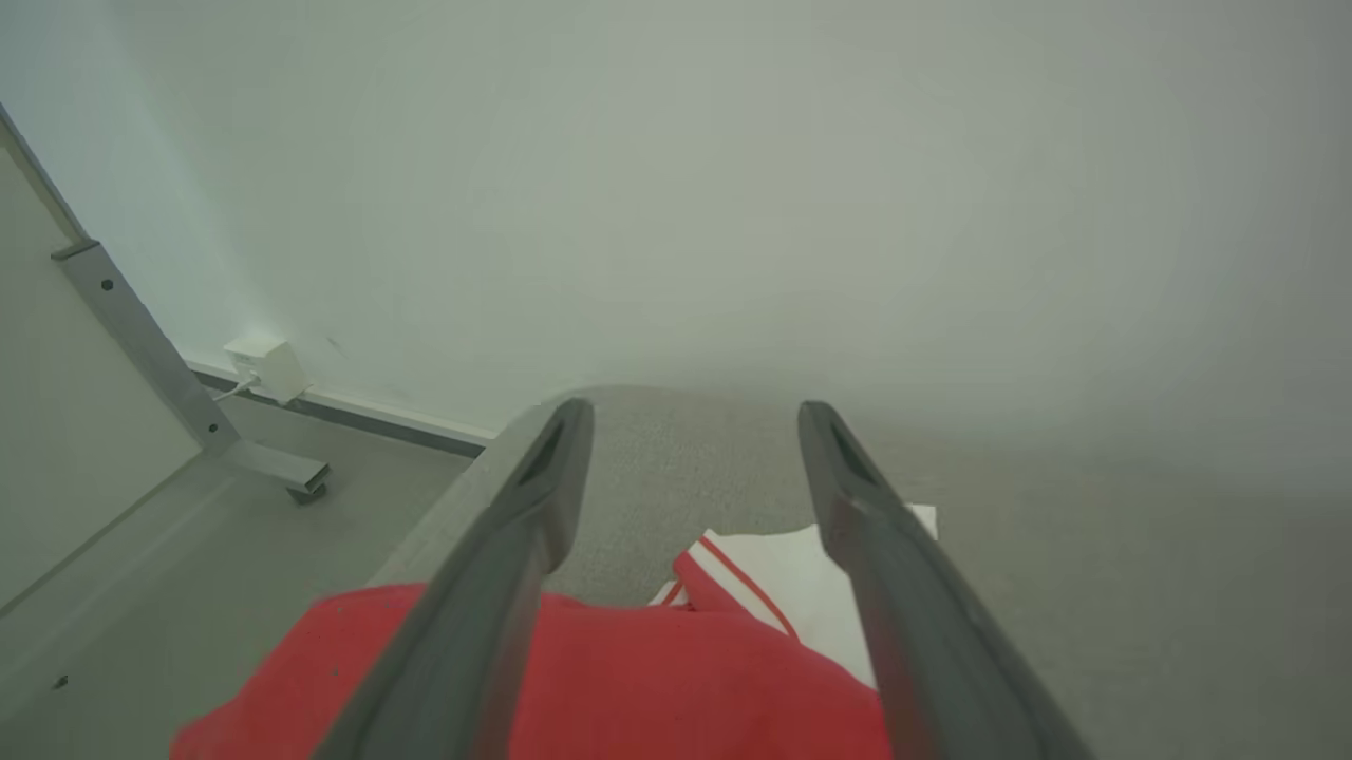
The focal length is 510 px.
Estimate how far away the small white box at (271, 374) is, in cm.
70.0
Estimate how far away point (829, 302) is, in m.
0.44
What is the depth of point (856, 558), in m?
0.08
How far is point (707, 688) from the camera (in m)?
0.17
